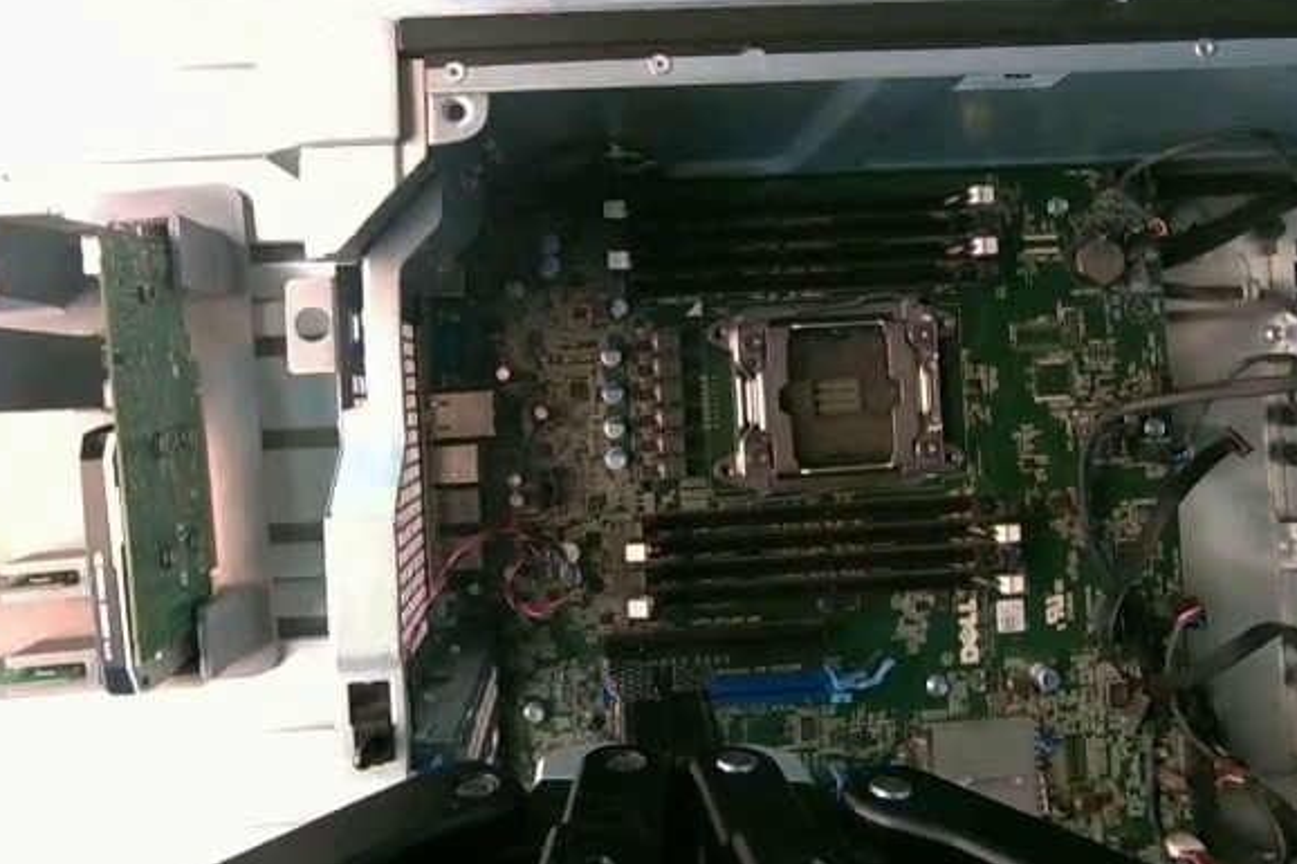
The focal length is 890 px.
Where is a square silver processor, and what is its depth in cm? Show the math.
Location: (838, 382)
Edges: (737, 399), (939, 389)
Size in pixels = sqrt((939 - 737)^2 + (399 - 389)^2) = 202 px
True size: about 8.3 cm
Distance from the camera = focal length * true size / size in pixels = 890 * 8.3 / 202 = 36.6 cm
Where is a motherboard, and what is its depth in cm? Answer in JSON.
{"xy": [759, 427], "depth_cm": 35.7}
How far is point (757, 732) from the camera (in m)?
0.359
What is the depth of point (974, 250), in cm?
35.2
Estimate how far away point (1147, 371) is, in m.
0.369
